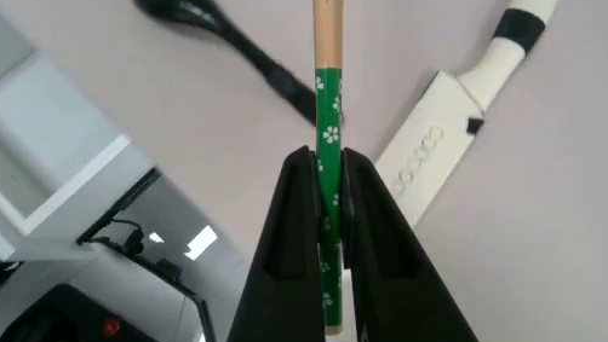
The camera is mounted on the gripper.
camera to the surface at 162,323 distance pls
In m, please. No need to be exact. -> 0.73m.
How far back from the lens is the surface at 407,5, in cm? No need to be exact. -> 28cm.
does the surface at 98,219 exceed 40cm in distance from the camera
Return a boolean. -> True
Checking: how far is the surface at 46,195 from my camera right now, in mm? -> 615mm.
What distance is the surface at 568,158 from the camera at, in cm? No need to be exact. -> 27cm.
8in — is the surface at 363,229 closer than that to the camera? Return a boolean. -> True
